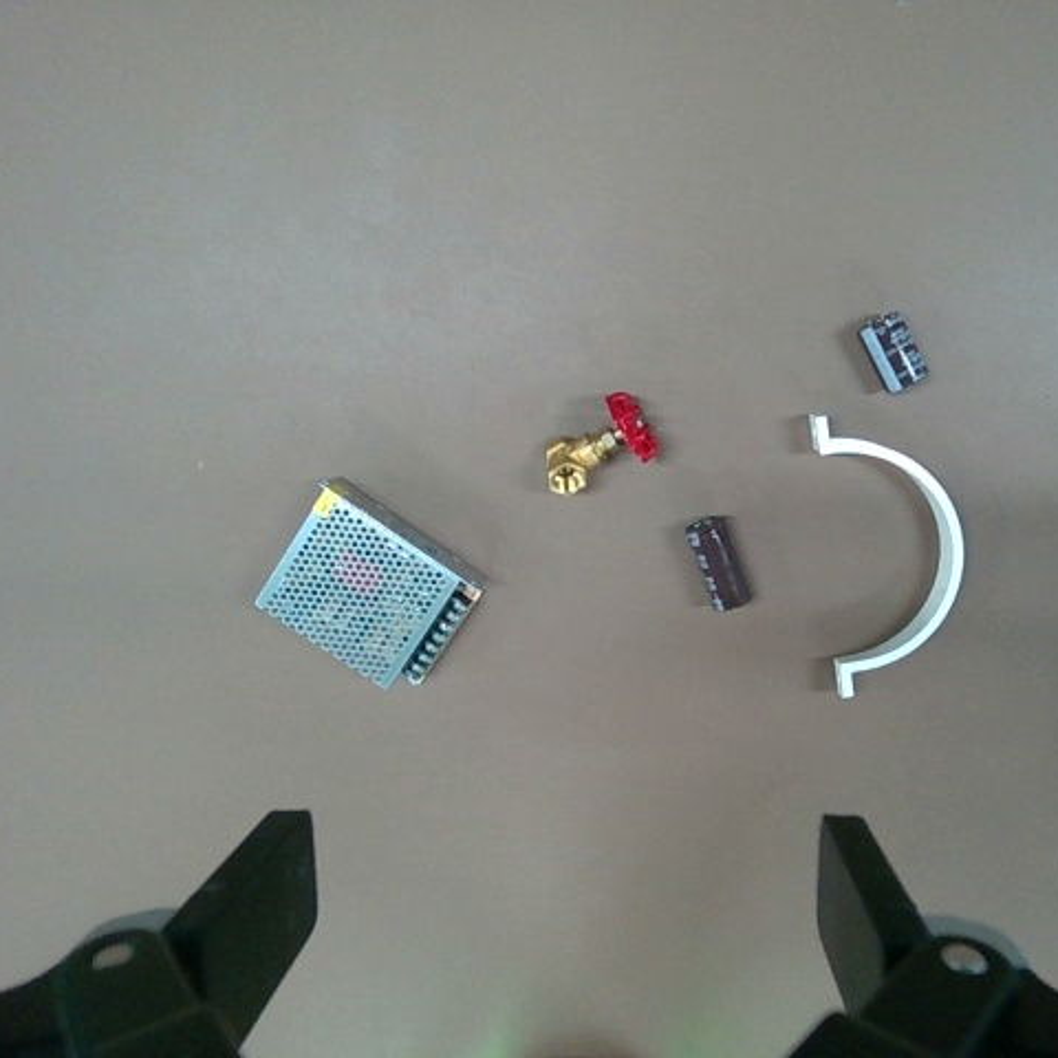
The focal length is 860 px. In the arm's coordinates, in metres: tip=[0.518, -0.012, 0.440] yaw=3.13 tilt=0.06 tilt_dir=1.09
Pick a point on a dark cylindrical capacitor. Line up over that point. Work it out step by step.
Dark cylindrical capacitor: pixel (708, 534)
Spot straight below the gripper: (623, 533)
Error right in the image ≈ 0.058 m
Error up in the image ≈ 0.002 m
Image right, in the arm's axes = (cos(yaw), sin(yaw)) = (cos(3.13), sin(3.13)) = (-1.000, 0.012)
Image up, in the arm's axes = (-sin(yaw), cos(yaw)) = (-0.012, -1.000)
Move = error right · image right + error up · image up = 0.058 · (-1.000, 0.012) + 0.002 · (-0.012, -1.000) = (-0.058, -0.001) m
Goal = tip + move = (0.518, -0.012) + (-0.058, -0.001) = (0.460, -0.013) m
Distance to move = √((-0.058)² + (-0.001)²) = 0.058 m
Lined up before the move (within 0.02 m)? 0.058 ≥ 0.02, so no
